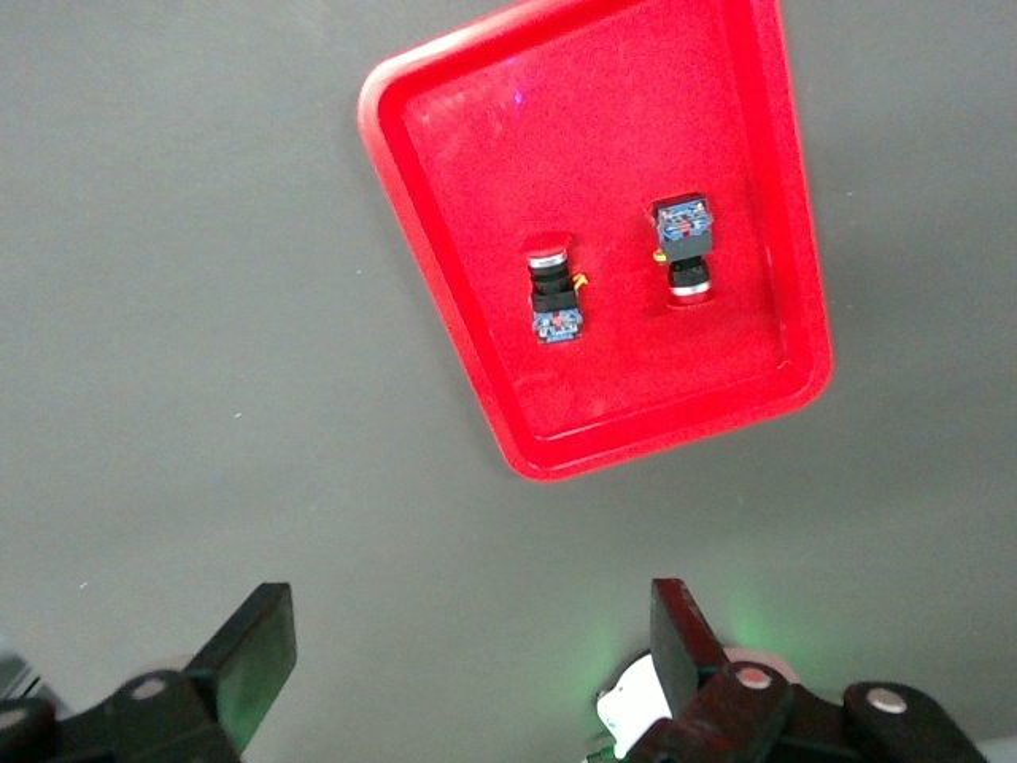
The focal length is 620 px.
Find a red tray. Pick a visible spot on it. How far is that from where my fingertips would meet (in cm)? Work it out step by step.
Where the fingertips would meet: at (474, 621), depth ≈ 16.4 cm
Red tray: at (556, 115), depth ≈ 41.4 cm
Forward = object depth - fingertip depth = 41.4 - 16.4 = 25.0 cm
Right of the fingertips ≈ 4.0 cm
Down from the fingertips ≈ -24.7 cm
Straight-line distance = sqrt(forward^2 + right^2 + down^2) = sqrt(25.0^2 + 4.0^2 + (-24.7)^2) = 35.4 cm
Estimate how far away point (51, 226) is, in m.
0.449
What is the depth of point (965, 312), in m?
0.473
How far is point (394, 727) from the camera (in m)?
0.697
